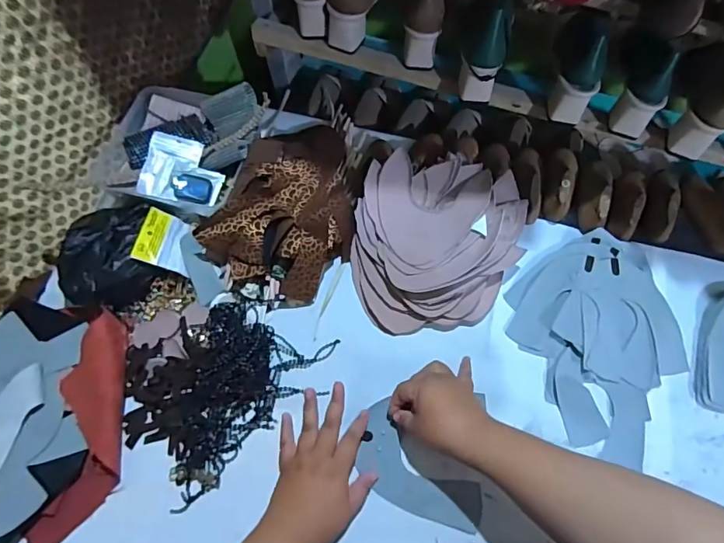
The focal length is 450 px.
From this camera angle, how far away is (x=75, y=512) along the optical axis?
1.833 feet

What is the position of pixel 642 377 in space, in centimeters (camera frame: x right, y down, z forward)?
(38.1, 14.2, 59.7)

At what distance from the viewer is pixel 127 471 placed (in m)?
0.571

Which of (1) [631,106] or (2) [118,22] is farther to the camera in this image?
(2) [118,22]

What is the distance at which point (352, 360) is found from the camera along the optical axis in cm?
61.6

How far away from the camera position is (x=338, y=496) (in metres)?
0.525

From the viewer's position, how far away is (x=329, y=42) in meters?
0.668

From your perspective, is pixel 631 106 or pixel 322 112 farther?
pixel 322 112

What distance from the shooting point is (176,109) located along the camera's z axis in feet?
2.358

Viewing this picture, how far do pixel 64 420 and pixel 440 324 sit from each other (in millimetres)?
477

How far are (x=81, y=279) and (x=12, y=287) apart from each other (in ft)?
0.619

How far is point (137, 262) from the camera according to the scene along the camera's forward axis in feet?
1.971

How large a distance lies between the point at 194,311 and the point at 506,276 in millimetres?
438

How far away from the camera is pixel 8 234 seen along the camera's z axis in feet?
2.213

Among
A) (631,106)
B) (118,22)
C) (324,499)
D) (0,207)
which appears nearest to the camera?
(324,499)

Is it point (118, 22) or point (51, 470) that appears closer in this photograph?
point (51, 470)

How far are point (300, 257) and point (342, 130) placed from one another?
0.836ft

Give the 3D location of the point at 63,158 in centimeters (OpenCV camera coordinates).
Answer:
(-45.4, -17.5, 71.3)

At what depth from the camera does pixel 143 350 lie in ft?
2.005

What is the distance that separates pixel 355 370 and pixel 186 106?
0.487m

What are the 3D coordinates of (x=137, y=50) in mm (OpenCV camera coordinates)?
(-380, -377, 770)

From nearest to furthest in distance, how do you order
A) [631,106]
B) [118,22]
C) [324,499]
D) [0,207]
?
[324,499] < [631,106] < [0,207] < [118,22]

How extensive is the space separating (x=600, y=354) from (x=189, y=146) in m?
0.660
